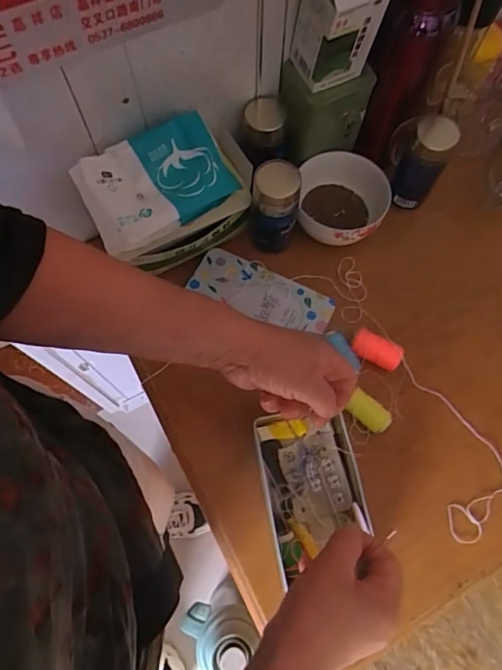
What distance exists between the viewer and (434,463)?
18.25 inches

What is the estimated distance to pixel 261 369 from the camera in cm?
33.2

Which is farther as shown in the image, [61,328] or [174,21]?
[174,21]

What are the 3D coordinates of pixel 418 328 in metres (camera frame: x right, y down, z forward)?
(0.190, -0.007, 0.513)

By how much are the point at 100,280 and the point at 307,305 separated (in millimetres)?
270

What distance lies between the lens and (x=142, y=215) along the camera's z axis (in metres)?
0.421

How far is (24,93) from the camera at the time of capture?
1.194 ft

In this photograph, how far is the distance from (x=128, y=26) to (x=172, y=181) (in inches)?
4.99

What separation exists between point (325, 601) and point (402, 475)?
8.22 inches

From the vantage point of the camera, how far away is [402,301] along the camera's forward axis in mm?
526

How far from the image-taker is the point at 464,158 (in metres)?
0.600

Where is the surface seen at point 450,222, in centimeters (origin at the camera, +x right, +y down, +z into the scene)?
(25.1, -14.2, 57.2)

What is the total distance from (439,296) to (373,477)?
226mm

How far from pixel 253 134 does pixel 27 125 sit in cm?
22.4

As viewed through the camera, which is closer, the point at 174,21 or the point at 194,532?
the point at 174,21

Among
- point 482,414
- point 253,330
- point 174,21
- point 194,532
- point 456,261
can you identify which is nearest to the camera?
point 253,330

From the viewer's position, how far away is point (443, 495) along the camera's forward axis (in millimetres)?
453

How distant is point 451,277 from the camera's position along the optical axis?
1.778 feet

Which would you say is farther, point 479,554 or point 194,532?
point 194,532

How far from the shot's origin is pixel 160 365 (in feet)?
1.618

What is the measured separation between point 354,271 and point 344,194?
0.333ft

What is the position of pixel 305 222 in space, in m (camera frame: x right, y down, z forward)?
(0.061, -0.127, 0.510)

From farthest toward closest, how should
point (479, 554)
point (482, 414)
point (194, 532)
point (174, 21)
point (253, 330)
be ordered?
point (194, 532)
point (482, 414)
point (479, 554)
point (174, 21)
point (253, 330)
